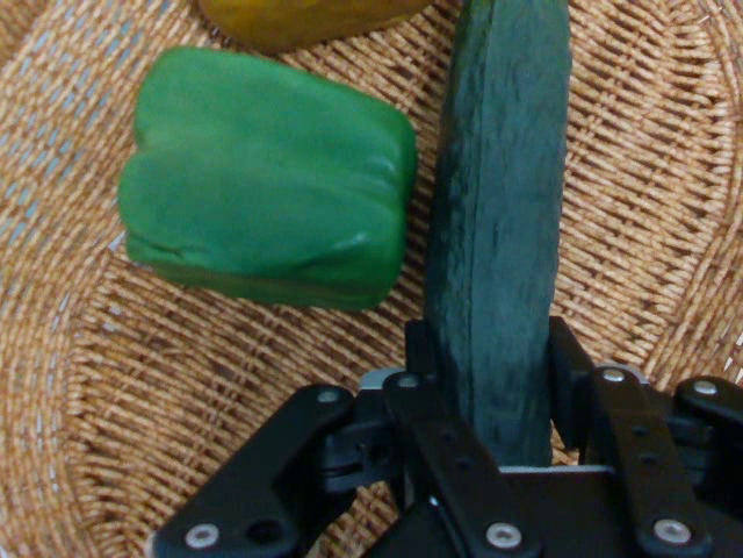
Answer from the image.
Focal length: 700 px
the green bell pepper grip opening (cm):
8
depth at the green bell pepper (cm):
19
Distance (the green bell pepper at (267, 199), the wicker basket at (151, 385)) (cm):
9
